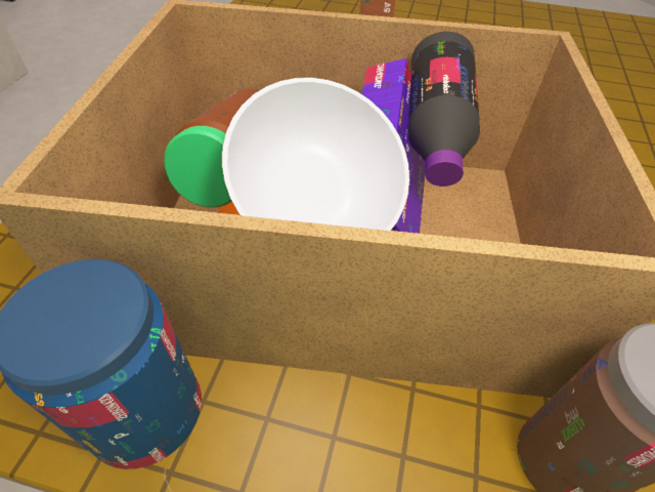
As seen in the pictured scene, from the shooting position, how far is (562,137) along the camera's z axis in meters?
0.397

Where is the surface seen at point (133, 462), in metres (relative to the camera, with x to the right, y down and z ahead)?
(-0.134, 0.150, 0.309)

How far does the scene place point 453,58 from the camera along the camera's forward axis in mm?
384

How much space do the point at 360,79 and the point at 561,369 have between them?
1.126 ft

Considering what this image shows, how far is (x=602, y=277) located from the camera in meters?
0.245

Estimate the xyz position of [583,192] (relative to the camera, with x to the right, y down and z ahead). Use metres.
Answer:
(0.204, -0.043, 0.349)

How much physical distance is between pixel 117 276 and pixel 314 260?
115mm

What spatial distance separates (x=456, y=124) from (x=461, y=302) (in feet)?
0.504

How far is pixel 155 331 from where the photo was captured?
0.256 metres

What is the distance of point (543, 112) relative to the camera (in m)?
0.445

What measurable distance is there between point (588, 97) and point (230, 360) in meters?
0.367

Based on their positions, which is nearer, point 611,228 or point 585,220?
point 611,228

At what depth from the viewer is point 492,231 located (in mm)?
482

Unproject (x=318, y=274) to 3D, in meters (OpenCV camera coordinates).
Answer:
(-0.005, 0.017, 0.273)

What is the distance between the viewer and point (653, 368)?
22.0 centimetres

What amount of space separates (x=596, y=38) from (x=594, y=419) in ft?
2.702

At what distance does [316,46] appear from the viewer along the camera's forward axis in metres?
0.461

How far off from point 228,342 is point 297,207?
12.2cm

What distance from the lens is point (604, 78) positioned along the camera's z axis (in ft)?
2.343
